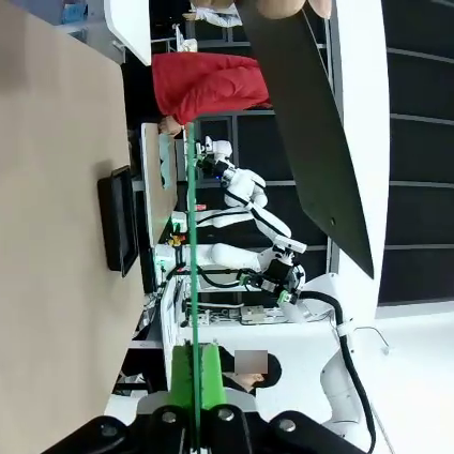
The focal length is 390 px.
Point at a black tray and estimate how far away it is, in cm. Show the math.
Pixel: (118, 238)
Edge pixels: (113, 173), (125, 274)
Span in the image = √((125 - 113)² + (274 - 173)²) = 102 px
True span ≈ 18.3 cm
Depth = focal length × true span / span in the image = 390 × 18.3 / 102 = 70.0 cm
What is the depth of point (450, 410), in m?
3.15
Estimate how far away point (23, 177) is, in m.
0.37
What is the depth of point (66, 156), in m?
0.49
